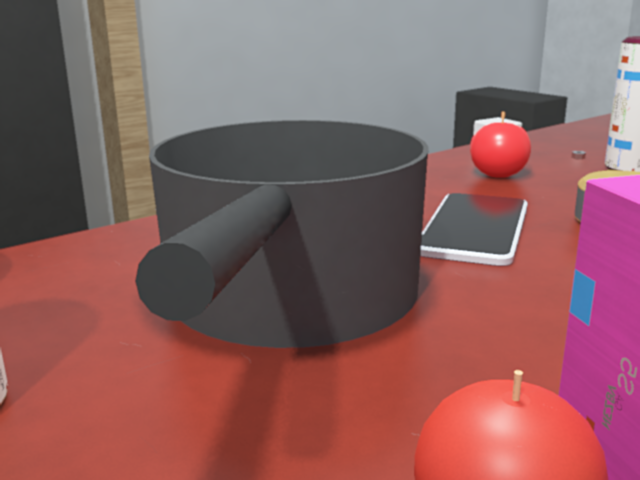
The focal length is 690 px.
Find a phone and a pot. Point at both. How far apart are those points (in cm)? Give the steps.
Phone: pixel (475, 229), depth: about 53.4 cm
Pot: pixel (320, 247), depth: about 36.1 cm
Offset across the image: about 12.1 cm
Depth offset = 53.4 - 36.1 = 17.3 cm
Total distance = sqrt(offset across the image^2 + depth offset^2) = sqrt(12.1^2 + 17.3^2) = 21.1 cm
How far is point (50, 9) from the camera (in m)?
2.019
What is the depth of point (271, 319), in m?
0.375
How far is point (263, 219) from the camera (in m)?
0.268
